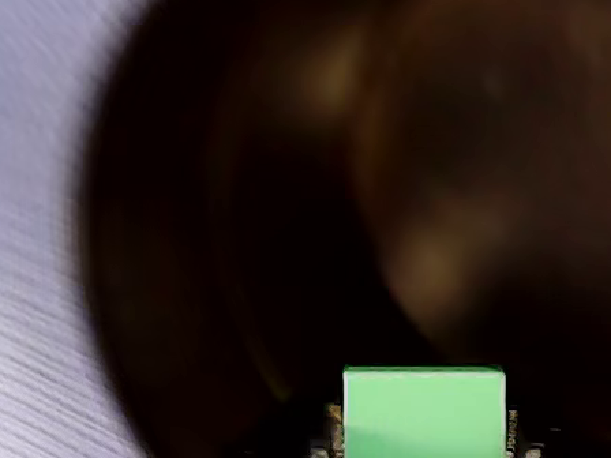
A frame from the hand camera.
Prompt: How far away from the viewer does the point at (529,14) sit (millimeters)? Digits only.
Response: 157

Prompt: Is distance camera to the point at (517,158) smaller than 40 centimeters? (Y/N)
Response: Y

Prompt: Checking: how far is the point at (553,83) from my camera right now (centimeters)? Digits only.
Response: 16.1

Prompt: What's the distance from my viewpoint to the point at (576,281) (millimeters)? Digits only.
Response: 170

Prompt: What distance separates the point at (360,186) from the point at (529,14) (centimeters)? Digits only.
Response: 6.1

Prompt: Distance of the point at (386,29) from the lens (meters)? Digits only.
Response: 0.172

